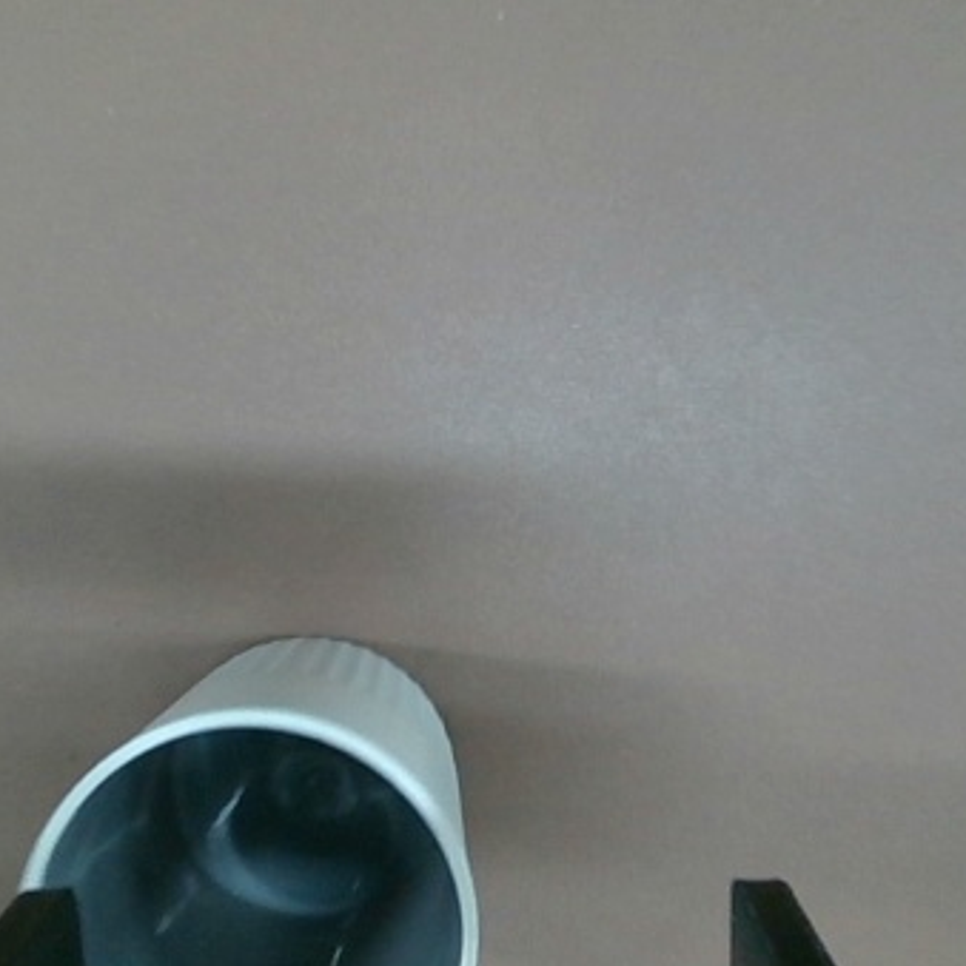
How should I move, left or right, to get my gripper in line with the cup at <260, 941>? Confirmed: left.
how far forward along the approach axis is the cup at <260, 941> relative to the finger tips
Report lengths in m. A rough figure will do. Around 0.09m to go.
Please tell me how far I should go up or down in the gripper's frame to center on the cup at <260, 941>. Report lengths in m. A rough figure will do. The gripper should go 0.05m down.
